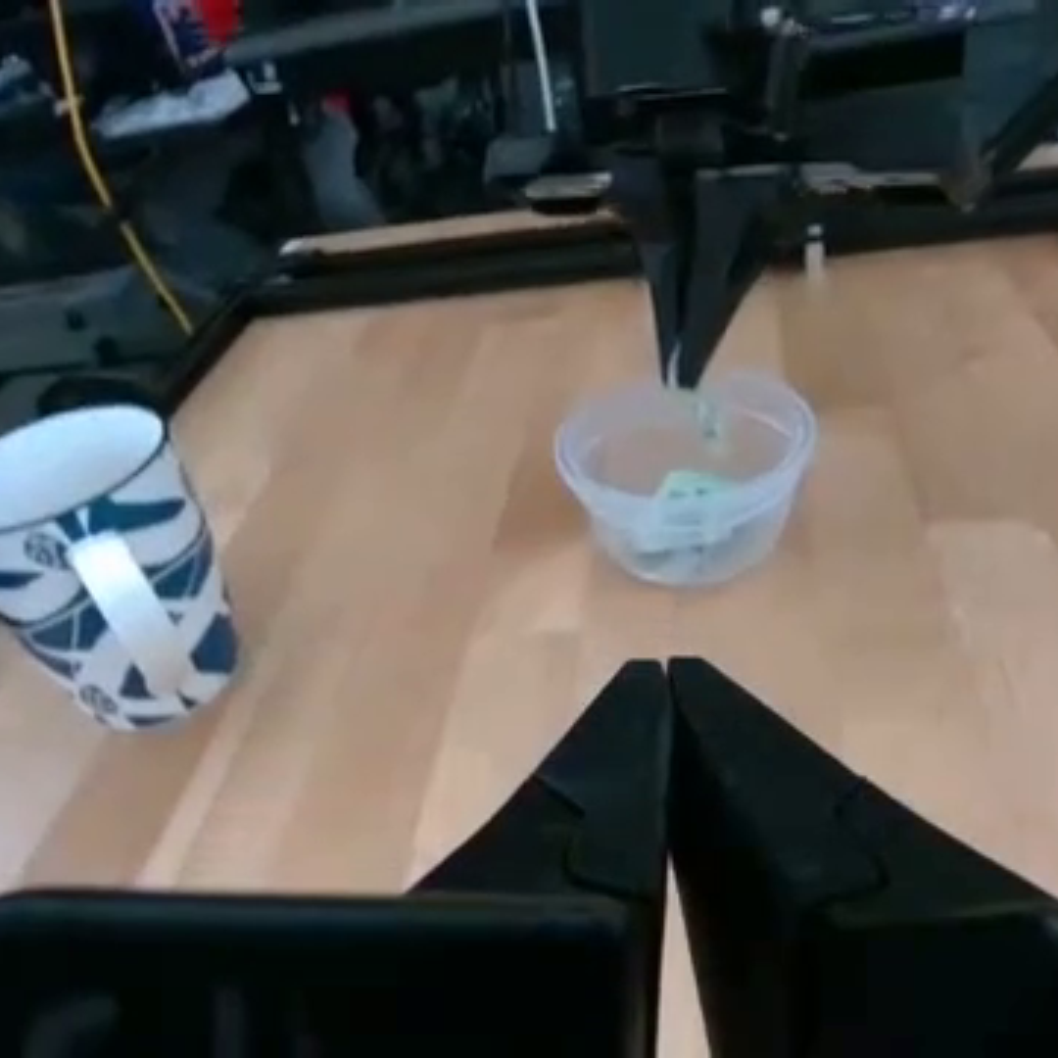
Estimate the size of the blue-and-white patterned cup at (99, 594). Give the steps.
Actual span ≈ 12.5 cm
Endpoints: (29, 425), (153, 723)
Span in pixels = √((153 - 29)² + (723 - 425)²) = 323 px
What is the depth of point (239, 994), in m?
0.036
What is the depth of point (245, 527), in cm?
48.9
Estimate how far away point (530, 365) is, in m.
0.587
